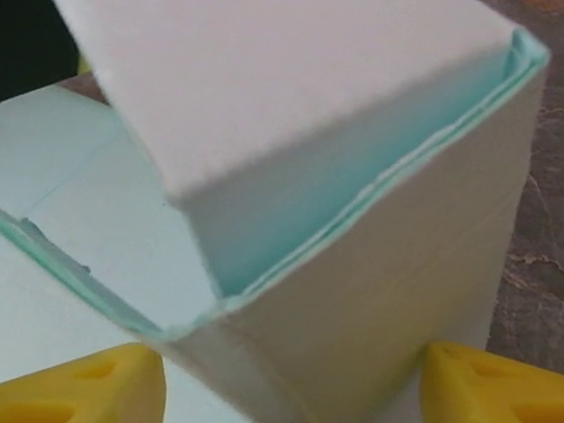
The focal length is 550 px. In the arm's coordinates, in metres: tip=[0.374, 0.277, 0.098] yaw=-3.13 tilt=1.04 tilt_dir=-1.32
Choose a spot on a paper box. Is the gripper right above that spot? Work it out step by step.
Paper box: at (328, 108)
Going straight down, the gripper lands at: (393, 415)
Error right in the picture ≈ 0.022 m, after correcting for the viewing angle (in raw pixels, the point is left of the landing spot)
Error up in the picture ≈ 0.016 m
Picture right, in the arm's axes = (cos(yaw), sin(yaw)) = (cos(-3.13), sin(-3.13)) = (-1.000, -0.012)
Picture up, in the arm's axes = (-sin(yaw), cos(yaw)) = (0.012, -1.000)
Move = error right × picture right + error up × picture up = 0.022 × (-1.000, -0.012) + 0.016 × (0.012, -1.000) = (-0.022, -0.016) m
New position = tip + move = (0.374, 0.277) + (-0.022, -0.016) = (0.352, 0.261) m
Length of the move = √((-0.022)² + (-0.016)²) = 0.027 m
Lined up (within 0.02 m)? 0.027 ≥ 0.02, so no
